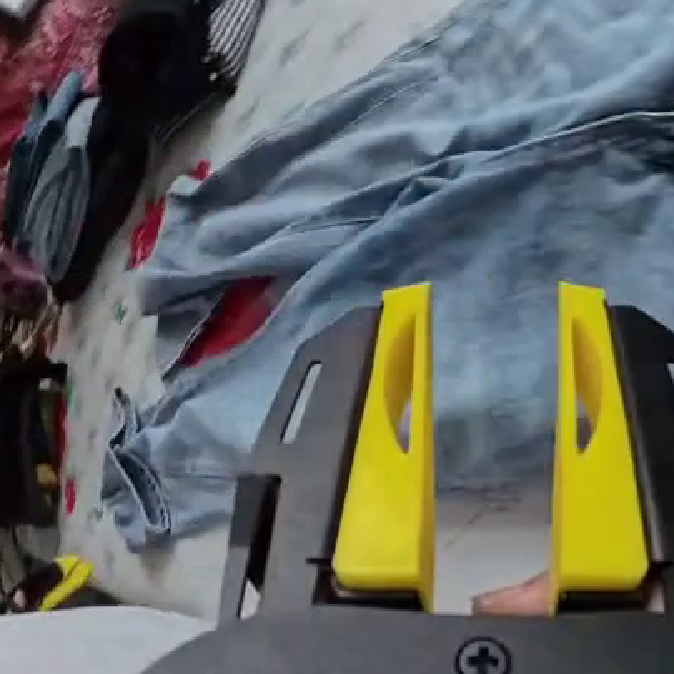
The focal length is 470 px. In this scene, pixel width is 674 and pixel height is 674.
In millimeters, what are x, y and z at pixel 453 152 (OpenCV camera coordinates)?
(90, -149, 351)

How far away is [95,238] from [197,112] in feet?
1.365

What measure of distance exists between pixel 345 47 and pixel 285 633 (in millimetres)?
661

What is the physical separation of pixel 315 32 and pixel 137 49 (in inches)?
13.65

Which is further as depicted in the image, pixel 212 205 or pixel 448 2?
pixel 212 205

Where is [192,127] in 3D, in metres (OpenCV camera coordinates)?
(-0.306, -0.404, 0.878)

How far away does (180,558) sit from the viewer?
592mm

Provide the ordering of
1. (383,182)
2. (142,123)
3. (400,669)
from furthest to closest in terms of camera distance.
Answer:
(142,123) → (383,182) → (400,669)

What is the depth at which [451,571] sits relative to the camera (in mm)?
312

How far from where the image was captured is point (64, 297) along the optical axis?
116.6cm

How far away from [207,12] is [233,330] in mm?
616

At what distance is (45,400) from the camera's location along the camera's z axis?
1.125 metres

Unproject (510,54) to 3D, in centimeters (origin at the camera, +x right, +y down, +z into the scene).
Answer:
(13.5, -23.9, 32.9)

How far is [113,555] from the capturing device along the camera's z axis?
0.773m

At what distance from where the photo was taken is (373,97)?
449 mm

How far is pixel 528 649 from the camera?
0.045 m

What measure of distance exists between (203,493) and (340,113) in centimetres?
46.5

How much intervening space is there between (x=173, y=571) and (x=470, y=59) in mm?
708

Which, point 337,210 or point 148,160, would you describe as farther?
point 148,160

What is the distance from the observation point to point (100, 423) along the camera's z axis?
903 mm

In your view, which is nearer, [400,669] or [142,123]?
[400,669]

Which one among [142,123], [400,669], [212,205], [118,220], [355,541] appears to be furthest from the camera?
[118,220]

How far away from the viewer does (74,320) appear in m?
1.199
